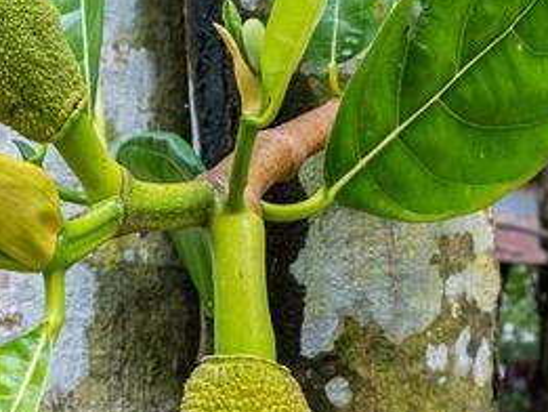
- What margin of depth does the spot at <462, 303> have over the green stem at <240, 284>? [millimetres] Roughly is fine. Just the number.
= 130
- Guess how far the spot at <103, 276> is from the lens. [millimetres] Roughly is fine. Just the number.
= 712
- How far apart, point to point, are the green stem at <240, 284> and the spot at <103, 276>? [millimetres] Roughly is fine. Just the number.
= 190
- Tell me the distance from the camera to the spot at <154, 215>. [millimetres] Roughly is fine. Just the number.
= 536
- depth of the spot at <26, 366>
[millimetres] Roughly is fine. Just the number.
= 518
- Find the distance between the spot at <154, 215> and the spot at <26, 366>. [millimetres] Roughly is fine. Just the number.
= 60
